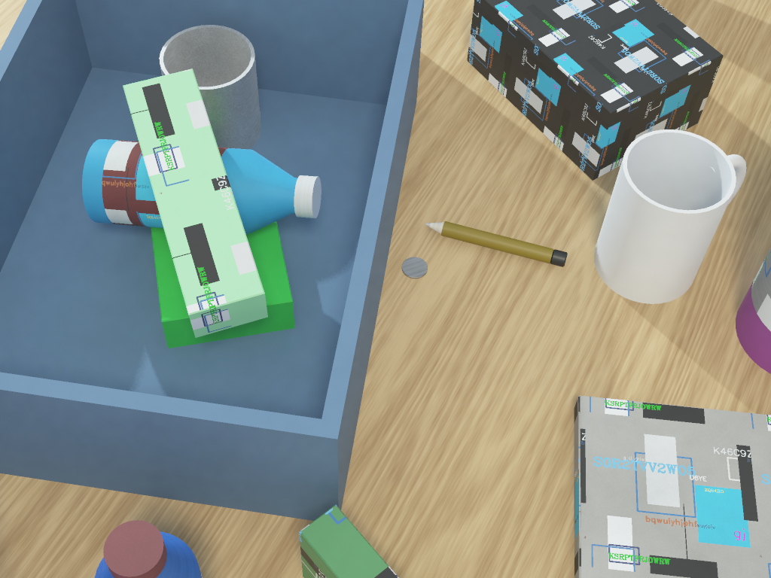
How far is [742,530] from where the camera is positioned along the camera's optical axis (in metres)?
0.695

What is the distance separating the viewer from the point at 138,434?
0.644 metres

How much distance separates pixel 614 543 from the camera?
687 millimetres

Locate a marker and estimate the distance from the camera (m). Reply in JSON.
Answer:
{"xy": [500, 242], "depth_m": 0.838}

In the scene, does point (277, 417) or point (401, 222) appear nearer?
point (277, 417)

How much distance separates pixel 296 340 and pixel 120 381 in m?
0.129

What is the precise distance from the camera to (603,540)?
0.688 metres

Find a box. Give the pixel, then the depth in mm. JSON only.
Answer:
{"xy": [196, 204], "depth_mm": 695}

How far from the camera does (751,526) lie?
0.697 meters

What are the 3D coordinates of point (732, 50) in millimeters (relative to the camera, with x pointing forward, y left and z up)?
(994, -322, 221)

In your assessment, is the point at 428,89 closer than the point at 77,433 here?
No

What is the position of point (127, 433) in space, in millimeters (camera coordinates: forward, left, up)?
(645, 155, -87)

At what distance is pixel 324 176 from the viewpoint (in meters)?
0.883

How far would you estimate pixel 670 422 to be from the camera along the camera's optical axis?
2.427ft

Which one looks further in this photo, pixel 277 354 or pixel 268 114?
pixel 268 114

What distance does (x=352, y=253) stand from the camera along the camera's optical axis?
83.7 centimetres

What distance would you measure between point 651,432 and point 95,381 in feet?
1.282

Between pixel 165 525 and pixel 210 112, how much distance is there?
32.6cm

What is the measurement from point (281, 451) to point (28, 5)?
0.420m
